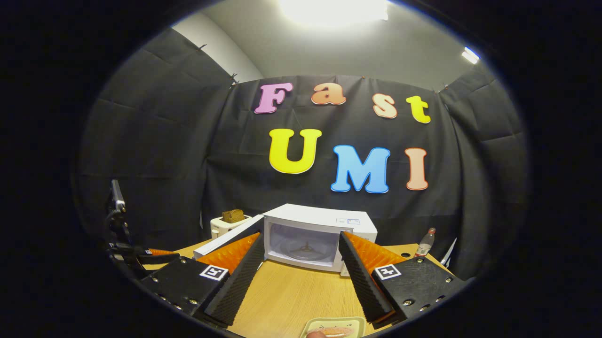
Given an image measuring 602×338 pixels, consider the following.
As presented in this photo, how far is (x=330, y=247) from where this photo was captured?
488 millimetres

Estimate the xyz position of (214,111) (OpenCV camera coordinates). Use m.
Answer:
(-0.747, -0.591, 1.042)

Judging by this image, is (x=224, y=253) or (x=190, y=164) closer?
(x=224, y=253)

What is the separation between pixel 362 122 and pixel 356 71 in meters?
1.88

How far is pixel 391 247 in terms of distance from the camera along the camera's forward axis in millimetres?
626

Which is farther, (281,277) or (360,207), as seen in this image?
(360,207)

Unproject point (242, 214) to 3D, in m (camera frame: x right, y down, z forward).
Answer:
(-0.282, 0.230, 0.653)

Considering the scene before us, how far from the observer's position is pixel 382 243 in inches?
28.68

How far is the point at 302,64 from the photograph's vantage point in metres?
1.94

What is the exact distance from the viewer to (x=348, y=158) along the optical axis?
0.85 metres

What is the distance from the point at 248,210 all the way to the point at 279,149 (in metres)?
0.51

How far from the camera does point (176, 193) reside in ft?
2.72

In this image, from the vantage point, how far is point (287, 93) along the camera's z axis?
100.6 centimetres

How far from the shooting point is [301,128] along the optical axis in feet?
3.07

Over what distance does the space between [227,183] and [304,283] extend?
2.787 feet

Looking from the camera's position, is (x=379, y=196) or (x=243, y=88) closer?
(x=379, y=196)

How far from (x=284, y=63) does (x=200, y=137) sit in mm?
2147
